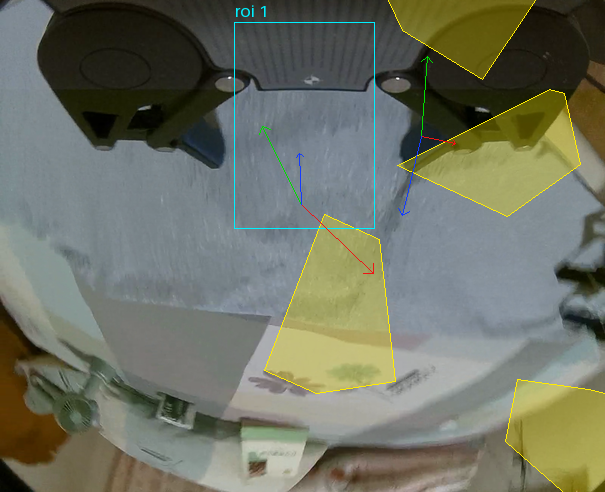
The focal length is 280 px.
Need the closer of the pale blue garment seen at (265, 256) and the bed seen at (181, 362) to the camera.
The pale blue garment.

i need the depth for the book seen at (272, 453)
About 0.547 meters.

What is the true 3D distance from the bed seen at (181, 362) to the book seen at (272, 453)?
About 0.428 meters.

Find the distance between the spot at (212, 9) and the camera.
About 0.034 meters.

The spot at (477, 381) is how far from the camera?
About 0.365 meters.

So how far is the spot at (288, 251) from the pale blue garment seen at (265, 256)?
About 0.018 meters.

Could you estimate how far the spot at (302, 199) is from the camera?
About 0.165 meters.

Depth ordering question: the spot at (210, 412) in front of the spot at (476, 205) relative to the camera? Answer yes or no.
No.

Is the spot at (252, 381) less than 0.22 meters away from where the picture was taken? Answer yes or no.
No.

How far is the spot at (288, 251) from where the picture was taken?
About 0.187 meters.

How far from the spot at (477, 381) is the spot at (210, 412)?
About 0.580 meters.

